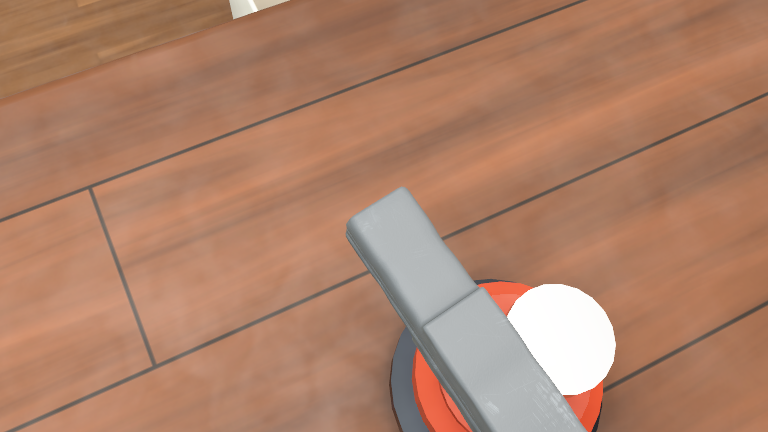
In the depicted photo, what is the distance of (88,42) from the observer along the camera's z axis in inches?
56.88

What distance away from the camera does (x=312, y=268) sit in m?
0.404

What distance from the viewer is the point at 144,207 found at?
1.350ft

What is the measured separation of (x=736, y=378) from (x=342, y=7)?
34.5 centimetres

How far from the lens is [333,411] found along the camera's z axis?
37.4cm

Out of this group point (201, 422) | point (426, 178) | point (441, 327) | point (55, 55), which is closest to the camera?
point (441, 327)

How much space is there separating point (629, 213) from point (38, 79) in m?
1.332

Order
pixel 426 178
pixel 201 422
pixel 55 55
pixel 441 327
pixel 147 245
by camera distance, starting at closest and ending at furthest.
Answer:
1. pixel 441 327
2. pixel 201 422
3. pixel 147 245
4. pixel 426 178
5. pixel 55 55

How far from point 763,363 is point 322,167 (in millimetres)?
288

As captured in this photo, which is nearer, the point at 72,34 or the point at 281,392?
the point at 281,392

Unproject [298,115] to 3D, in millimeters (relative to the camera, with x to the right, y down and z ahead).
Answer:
(-56, -65, 442)

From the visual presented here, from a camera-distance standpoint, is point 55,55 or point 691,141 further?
point 55,55

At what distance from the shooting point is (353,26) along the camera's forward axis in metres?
0.471

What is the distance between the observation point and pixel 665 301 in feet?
1.347

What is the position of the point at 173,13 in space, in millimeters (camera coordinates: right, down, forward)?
(-460, -442, 1487)

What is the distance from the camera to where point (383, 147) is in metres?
0.437

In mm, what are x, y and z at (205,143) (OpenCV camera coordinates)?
(-113, -46, 430)

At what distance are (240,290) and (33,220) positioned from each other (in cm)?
13.1

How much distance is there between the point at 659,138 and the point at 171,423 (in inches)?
13.80

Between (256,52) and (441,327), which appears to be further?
(256,52)

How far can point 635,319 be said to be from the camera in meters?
0.405

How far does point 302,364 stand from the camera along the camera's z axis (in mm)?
382

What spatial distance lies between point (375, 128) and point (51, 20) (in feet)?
4.234
